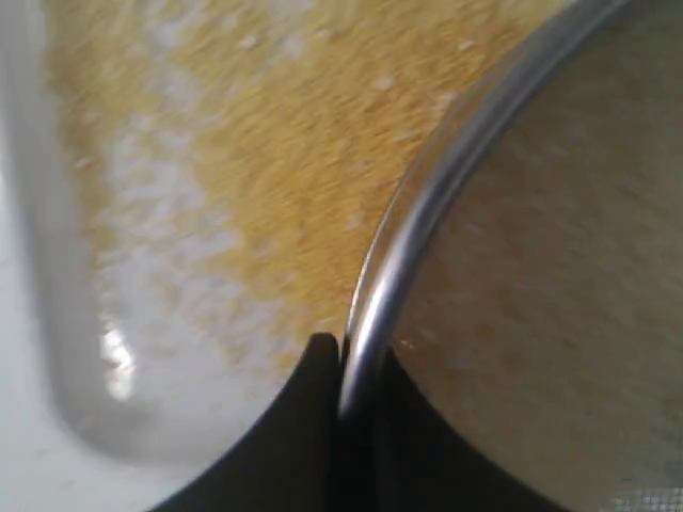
closer to camera (the tray @ (x=43, y=268) vs the spot at pixel (x=507, y=480)) ... The spot at pixel (x=507, y=480)
depth at the spot at pixel (x=232, y=41) ... 5.9 inches
measured depth of the spot at pixel (x=422, y=125) ... 6.2 inches
Euclidean distance the spot at pixel (x=232, y=41) to the spot at pixel (x=219, y=234) ... 2.2 inches
measured depth of the spot at pixel (x=92, y=180) ... 6.1 inches
the spot at pixel (x=528, y=16) z distance from camera ... 5.9 inches
